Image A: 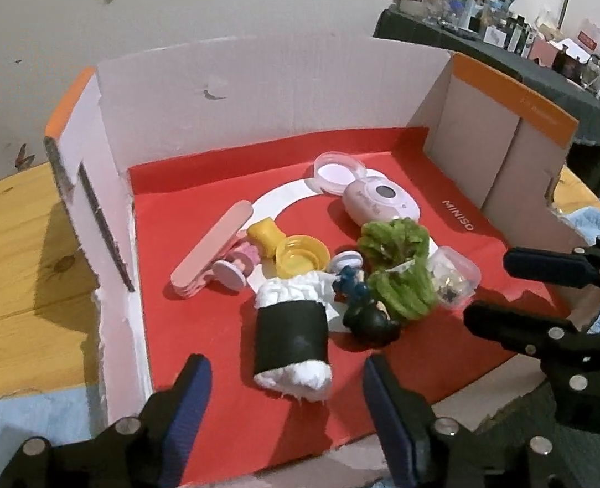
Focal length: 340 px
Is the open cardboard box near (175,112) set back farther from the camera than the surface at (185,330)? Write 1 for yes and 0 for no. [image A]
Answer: 1
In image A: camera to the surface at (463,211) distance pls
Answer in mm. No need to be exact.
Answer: about 250mm
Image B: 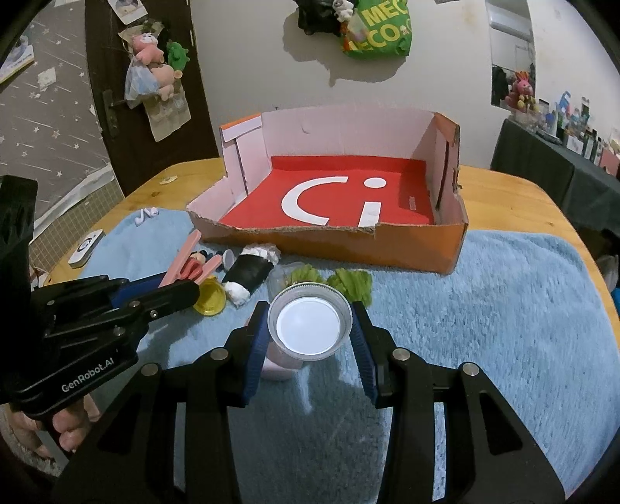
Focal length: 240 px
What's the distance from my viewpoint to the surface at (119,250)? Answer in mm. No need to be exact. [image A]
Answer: about 163mm
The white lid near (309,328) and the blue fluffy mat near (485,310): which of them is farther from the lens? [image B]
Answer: the blue fluffy mat
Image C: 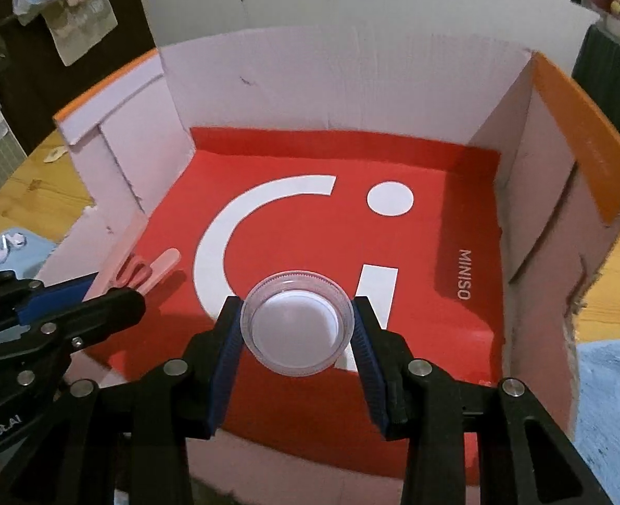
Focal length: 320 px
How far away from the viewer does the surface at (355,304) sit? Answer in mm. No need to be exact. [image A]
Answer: about 160mm
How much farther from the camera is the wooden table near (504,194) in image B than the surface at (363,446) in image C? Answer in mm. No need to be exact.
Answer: 173mm
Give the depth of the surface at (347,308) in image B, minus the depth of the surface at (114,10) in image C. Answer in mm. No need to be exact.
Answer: -767mm
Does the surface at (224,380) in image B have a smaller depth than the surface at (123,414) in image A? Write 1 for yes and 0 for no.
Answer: 1
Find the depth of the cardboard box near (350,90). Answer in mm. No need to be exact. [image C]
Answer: about 199mm
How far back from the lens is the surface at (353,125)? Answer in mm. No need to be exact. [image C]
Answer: about 219mm
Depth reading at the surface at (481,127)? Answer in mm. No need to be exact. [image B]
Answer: about 913mm
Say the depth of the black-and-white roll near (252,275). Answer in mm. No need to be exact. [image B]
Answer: about 199mm
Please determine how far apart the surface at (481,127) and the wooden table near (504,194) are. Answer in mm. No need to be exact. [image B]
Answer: about 1022mm
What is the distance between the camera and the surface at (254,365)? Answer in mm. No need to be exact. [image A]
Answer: about 143mm
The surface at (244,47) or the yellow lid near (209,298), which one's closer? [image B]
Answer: the yellow lid near (209,298)
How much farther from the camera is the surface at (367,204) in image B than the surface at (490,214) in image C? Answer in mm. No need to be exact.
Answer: 96mm
